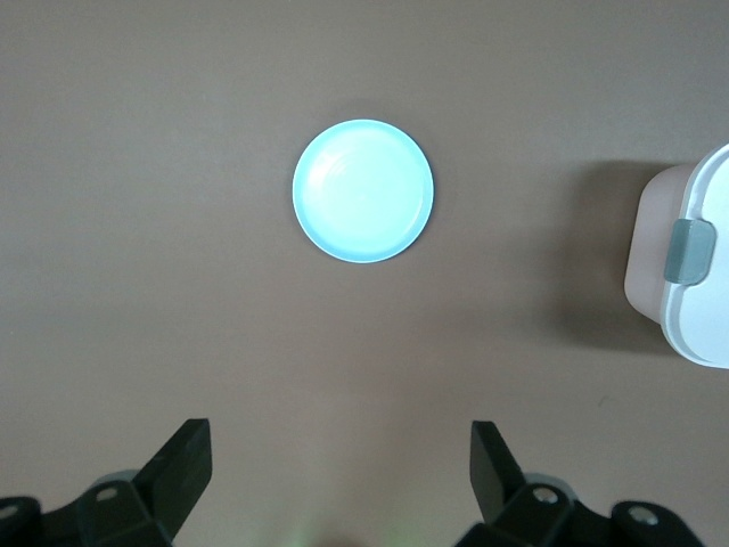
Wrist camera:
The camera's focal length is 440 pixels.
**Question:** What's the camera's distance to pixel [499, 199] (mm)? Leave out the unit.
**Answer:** 589

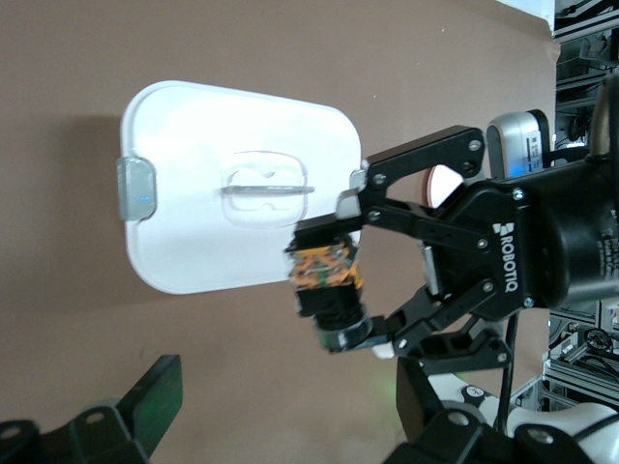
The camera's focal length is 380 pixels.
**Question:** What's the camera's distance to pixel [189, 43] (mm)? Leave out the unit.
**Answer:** 552

